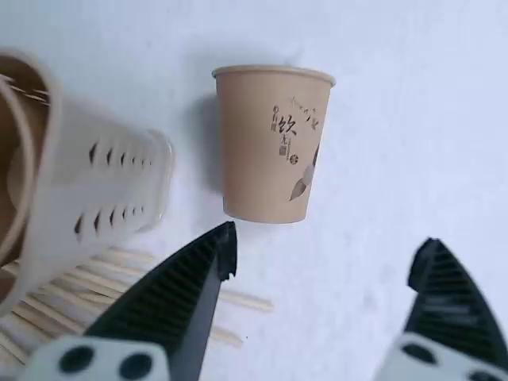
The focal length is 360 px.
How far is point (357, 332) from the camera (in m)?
0.257
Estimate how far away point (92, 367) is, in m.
0.069
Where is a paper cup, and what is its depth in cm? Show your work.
Position in the image: (274, 142)
Edge pixels: (273, 66), (273, 223)
Size in pixels = 223 - 66 = 157 px
Physical size ≈ 8.5 cm
Distance = focal length × physical size / size in pixels = 360 × 8.5 / 157 = 19.5 cm
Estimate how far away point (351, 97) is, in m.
0.254
